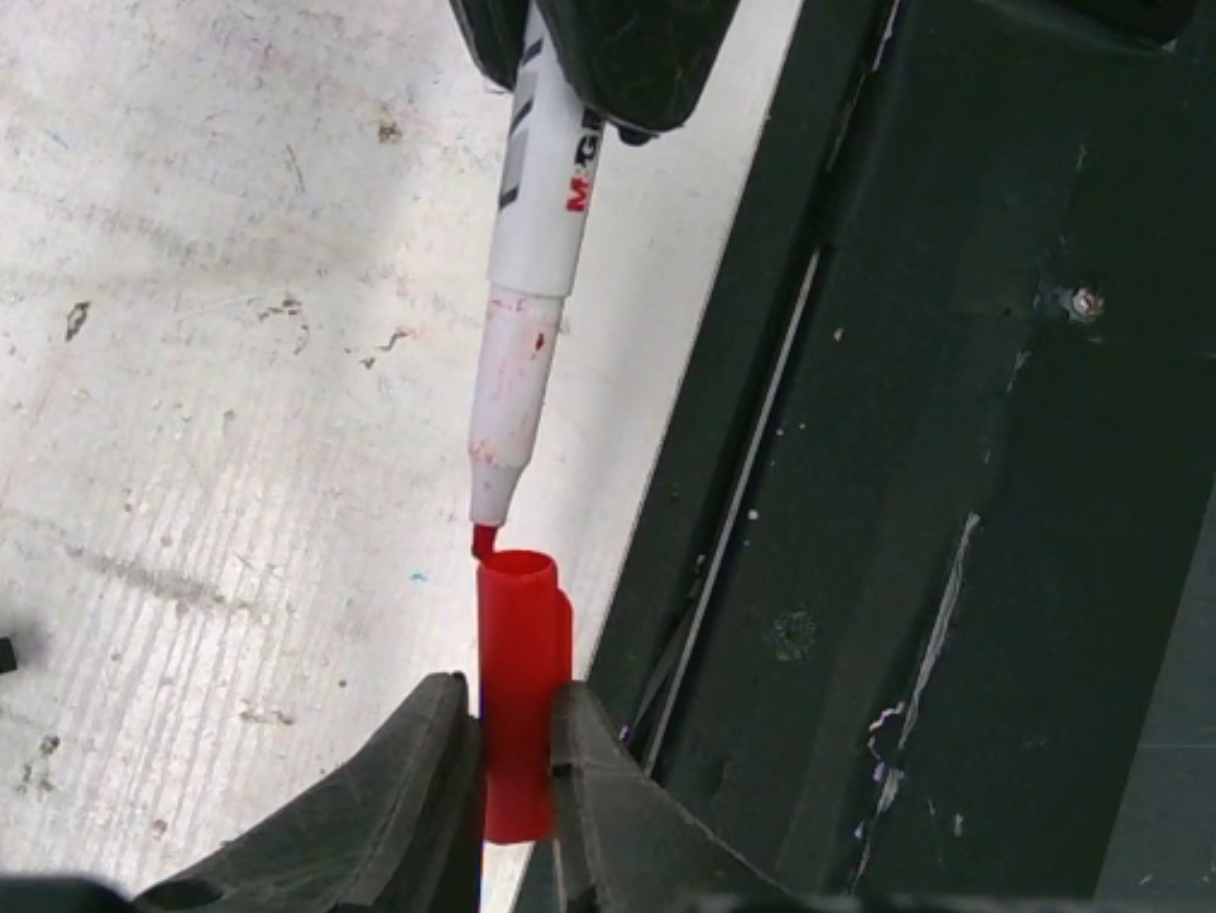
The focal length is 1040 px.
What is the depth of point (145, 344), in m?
0.269
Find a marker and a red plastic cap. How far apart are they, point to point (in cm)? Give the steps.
Marker: pixel (556, 130), depth ≈ 10.7 cm
Red plastic cap: pixel (520, 604), depth ≈ 13.6 cm
Difference in the image plane ≈ 5.0 cm
Depth difference = 13.6 - 10.7 = 2.9 cm
Total distance = √(difference in the image plane² + depth difference²) = √(5.0² + 2.9²) = 5.8 cm
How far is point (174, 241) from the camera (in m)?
0.270
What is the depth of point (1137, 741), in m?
0.302
